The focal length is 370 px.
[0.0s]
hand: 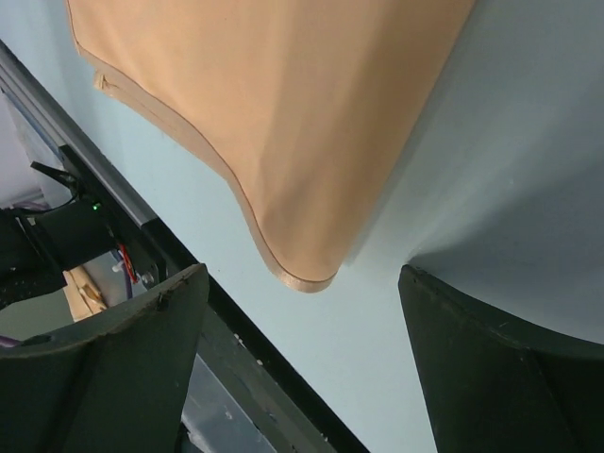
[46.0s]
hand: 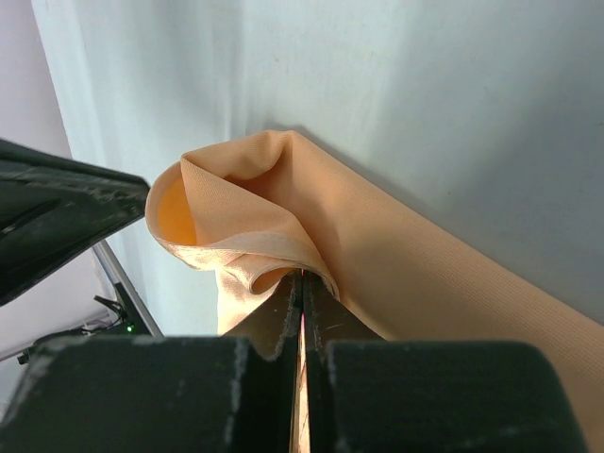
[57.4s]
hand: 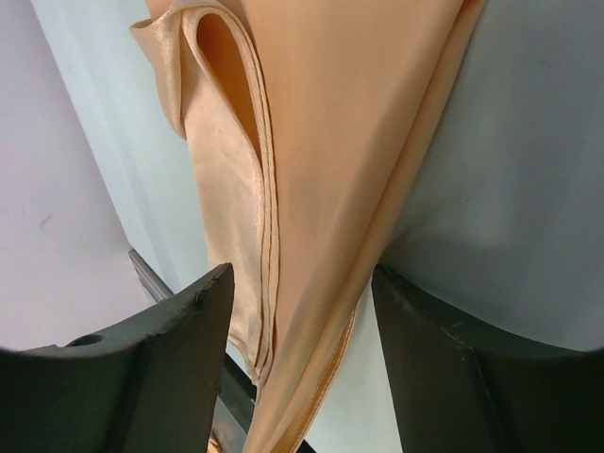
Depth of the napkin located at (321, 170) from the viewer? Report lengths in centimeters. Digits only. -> 14.9
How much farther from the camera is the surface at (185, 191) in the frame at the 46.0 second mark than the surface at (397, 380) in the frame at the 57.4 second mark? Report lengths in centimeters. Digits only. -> 2.9
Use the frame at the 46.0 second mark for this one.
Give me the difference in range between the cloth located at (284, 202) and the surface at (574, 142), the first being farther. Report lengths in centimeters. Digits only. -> 7.4
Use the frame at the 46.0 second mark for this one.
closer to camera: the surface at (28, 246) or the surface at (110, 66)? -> surface at (28, 246)
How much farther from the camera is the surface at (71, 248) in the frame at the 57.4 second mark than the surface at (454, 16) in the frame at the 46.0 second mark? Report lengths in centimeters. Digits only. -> 64.1
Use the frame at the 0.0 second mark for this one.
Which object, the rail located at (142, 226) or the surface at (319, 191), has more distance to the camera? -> rail located at (142, 226)
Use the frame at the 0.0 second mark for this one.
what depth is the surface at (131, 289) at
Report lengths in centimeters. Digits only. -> 47.4
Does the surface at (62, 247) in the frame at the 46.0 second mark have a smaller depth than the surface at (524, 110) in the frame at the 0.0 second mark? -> no
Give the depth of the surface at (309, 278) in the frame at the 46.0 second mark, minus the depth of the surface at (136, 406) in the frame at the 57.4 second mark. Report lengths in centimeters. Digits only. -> 5.8
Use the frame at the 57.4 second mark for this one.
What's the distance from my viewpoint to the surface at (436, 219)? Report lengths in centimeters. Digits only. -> 11.6
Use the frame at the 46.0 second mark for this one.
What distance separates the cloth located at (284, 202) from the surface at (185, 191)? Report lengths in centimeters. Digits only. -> 3.8
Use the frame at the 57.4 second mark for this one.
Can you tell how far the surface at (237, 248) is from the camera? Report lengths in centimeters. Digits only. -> 23.7
